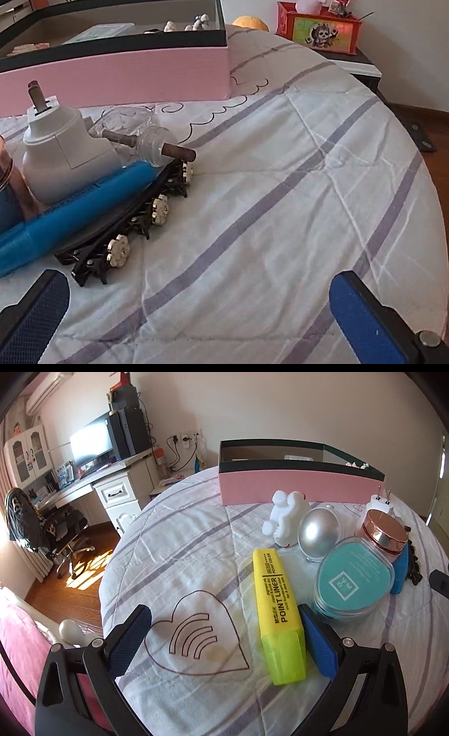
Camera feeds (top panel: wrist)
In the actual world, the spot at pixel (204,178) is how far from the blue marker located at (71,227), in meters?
0.079 meters.

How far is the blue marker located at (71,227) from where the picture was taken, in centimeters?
14.1 centimeters.

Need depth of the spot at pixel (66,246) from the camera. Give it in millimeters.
139 millimeters.

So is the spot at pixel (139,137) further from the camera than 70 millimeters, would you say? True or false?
True.

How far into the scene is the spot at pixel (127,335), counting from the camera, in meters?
0.112 meters.

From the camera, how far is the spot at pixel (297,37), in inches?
45.4 inches.

